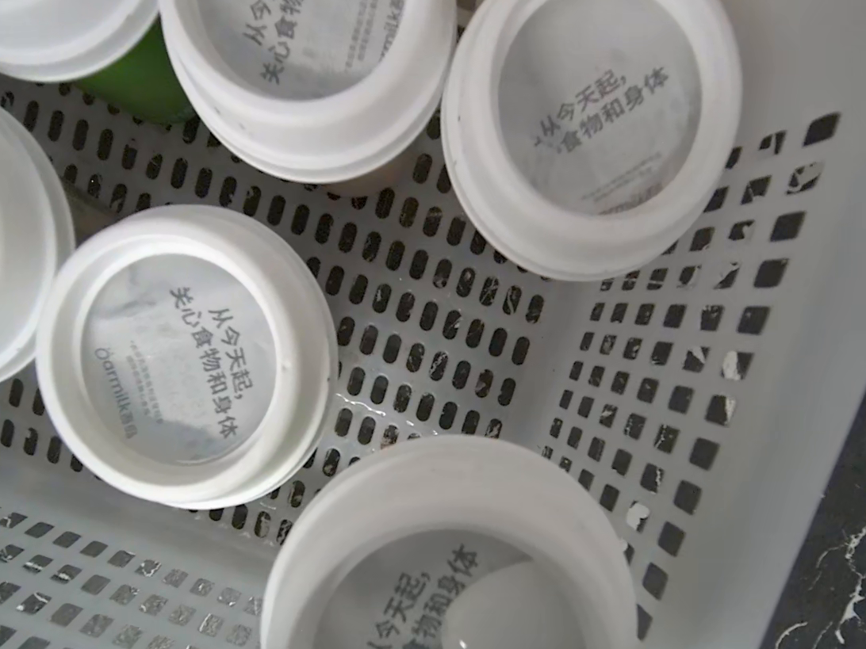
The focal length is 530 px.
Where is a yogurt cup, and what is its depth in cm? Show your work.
Pixel: (594, 74)
Opposite edges: (456, 54), (726, 158)
Apparent size = sqrt((726 - 456)**2 + (158 - 54)**2) = 289 px
Real size ~ 6.8 cm
Depth = focal length * real size / apparent size = 530 * 6.8 / 289 = 12.5 cm
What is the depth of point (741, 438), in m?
0.117
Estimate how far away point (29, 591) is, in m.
0.174
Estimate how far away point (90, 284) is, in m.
0.131
